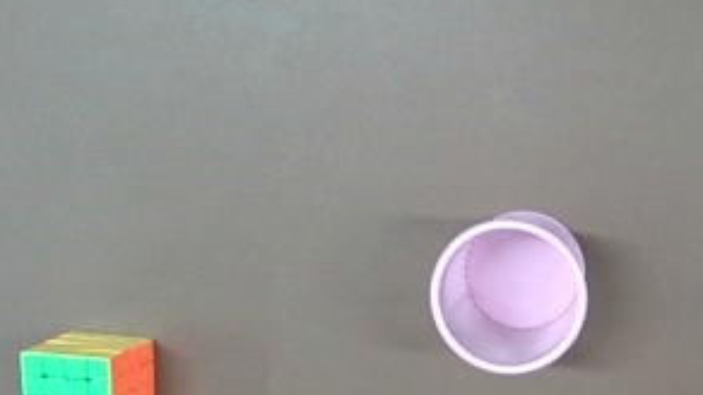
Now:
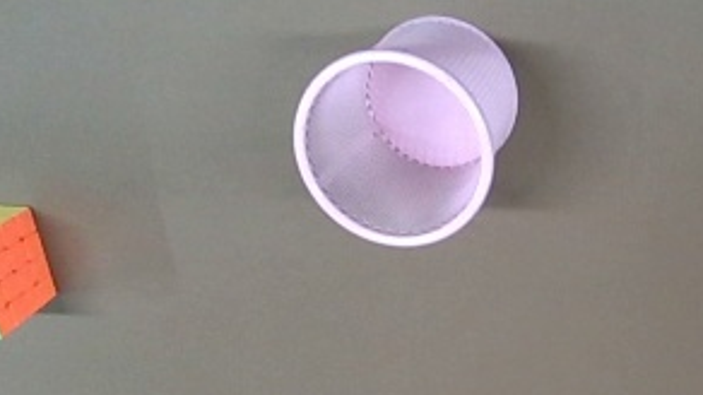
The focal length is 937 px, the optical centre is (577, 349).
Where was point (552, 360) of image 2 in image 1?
out of view
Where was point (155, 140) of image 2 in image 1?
[279, 291]
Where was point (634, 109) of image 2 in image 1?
[675, 294]
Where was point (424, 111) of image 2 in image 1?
[510, 283]
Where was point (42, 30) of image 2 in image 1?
[207, 197]
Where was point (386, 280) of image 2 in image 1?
out of view
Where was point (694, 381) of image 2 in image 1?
out of view
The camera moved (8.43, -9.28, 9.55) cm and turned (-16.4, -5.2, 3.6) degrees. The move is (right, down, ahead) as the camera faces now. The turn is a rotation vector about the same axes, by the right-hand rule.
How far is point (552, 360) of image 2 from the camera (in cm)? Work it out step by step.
Same point in image 1: out of view, so can't triangulate
Depth ~ 57.2 cm
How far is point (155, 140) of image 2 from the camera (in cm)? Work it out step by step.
Same point in image 1: (279, 291)
Lens distortion: small
Corrected for the turn = (279, 291) rotated by (16.4, 5.2, -3.6) degrees = (345, 32)
Shift in x = 345 - 155 = 190 px
Pixels from centre = 345 - 577 = -232 px
Depth = (focal length * move right - pixels from centre * move ahead) / shift = (937 * 8.43 - (-232) * 9.55) / 190 = (7898.91 - (-2215.6)) / 190 = 10114.51 / 190 = 53.2 cm
